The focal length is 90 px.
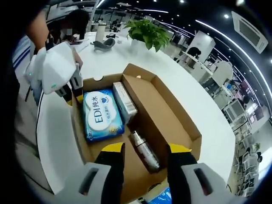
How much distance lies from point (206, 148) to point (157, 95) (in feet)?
1.118

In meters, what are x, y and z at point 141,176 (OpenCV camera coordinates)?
(-0.005, 0.187, 0.175)

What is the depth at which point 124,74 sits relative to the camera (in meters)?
0.261

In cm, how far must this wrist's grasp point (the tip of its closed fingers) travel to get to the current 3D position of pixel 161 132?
6.0

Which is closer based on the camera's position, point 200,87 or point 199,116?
point 199,116

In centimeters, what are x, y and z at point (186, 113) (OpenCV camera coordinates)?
(14.9, 3.4, 28.3)

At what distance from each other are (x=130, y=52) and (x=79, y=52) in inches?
15.90

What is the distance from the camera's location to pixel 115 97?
0.256 m

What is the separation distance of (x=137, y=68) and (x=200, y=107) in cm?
46.4

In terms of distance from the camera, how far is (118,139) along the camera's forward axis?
22.2 cm

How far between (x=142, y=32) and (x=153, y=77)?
39.3 centimetres

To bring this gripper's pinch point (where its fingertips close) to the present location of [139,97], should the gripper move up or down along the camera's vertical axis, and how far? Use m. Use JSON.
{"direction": "up", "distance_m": 0.072}

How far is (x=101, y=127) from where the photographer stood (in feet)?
0.566

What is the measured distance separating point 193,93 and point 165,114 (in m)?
0.451

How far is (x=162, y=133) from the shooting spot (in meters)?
0.180

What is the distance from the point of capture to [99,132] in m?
0.173

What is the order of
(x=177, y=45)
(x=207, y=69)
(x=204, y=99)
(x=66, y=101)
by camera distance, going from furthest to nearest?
1. (x=177, y=45)
2. (x=207, y=69)
3. (x=204, y=99)
4. (x=66, y=101)

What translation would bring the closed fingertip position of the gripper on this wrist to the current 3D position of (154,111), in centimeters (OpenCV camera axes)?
(1.7, -3.7, 9.7)

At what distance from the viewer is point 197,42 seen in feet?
11.434

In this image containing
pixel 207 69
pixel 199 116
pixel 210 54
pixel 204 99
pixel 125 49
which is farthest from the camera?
pixel 210 54

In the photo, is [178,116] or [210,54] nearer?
[178,116]

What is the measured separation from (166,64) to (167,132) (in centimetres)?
70.2

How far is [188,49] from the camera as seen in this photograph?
4145 millimetres

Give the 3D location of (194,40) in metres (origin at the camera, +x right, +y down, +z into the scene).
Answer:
(2.973, -3.640, 3.598)

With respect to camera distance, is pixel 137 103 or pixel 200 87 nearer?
pixel 137 103

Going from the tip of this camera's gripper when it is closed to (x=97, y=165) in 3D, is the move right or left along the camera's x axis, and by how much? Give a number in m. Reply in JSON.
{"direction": "left", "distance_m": 0.050}

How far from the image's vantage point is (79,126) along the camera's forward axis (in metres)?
0.151
